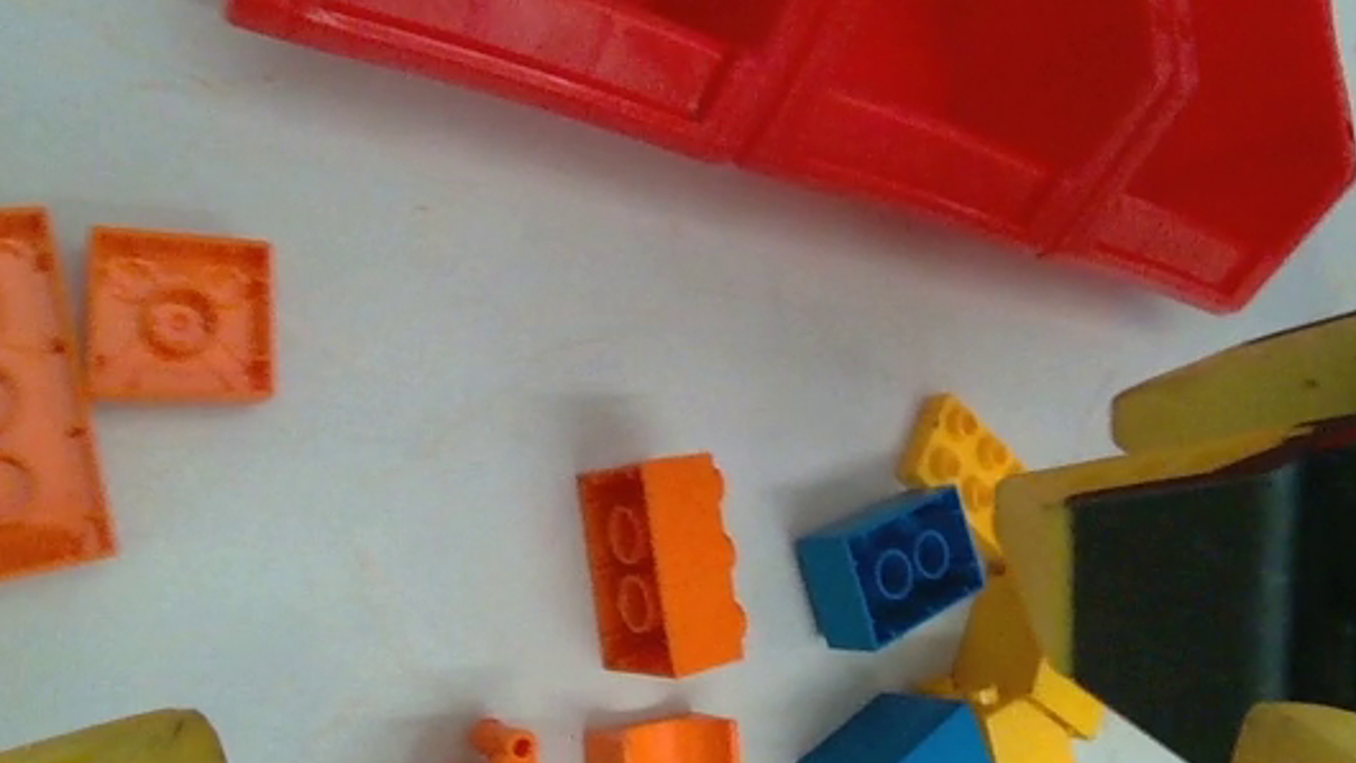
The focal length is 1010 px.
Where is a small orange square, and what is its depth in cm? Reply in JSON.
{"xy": [182, 303], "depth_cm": 19.4}
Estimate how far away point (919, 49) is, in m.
0.346
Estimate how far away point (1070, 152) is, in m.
0.305
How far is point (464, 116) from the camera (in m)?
0.244
